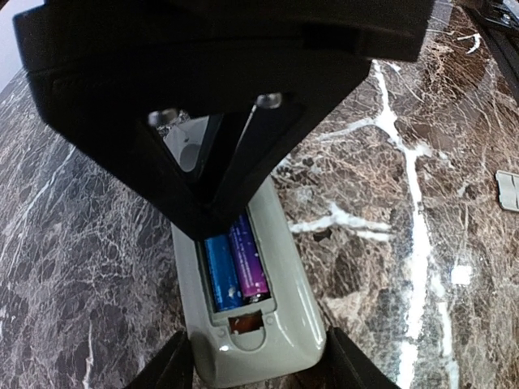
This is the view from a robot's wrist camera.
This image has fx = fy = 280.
From the tips of the fingers, how far forward along the approach axis is the blue battery at column 225, row 292?
Answer:
1.0 centimetres.
what's the side-to-side gap from the fingers to the blue battery at column 225, row 292
Answer:
Left by 1.2 centimetres.
you're the gripper. is the purple-blue battery at column 255, row 291 less than 3.1 centimetres from your fingertips? Answer yes or no.
Answer:
Yes.
